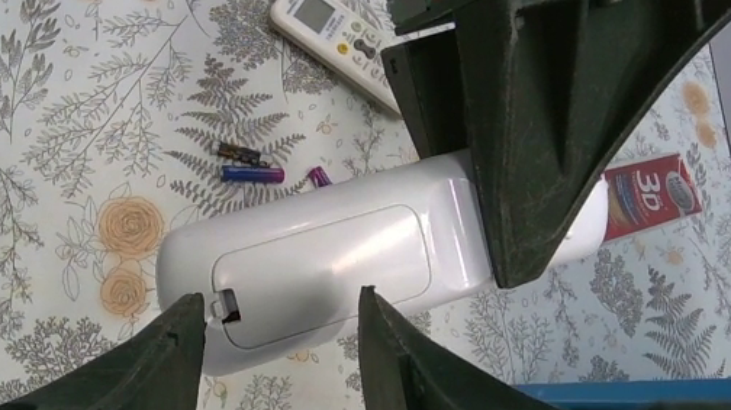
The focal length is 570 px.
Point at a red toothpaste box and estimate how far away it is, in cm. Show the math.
Position in the image: (651, 193)
Edges: (636, 162), (654, 226)
Apparent span = sqrt((654 - 636)^2 + (226 - 162)^2) = 66 px
True span: about 5.5 cm
Depth = focal length * true span / apparent span = 570 * 5.5 / 66 = 47.5 cm
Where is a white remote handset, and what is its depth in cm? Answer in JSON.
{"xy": [306, 15], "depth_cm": 41.1}
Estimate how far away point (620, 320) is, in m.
0.471
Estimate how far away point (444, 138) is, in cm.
18.4
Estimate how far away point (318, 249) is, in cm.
15.7
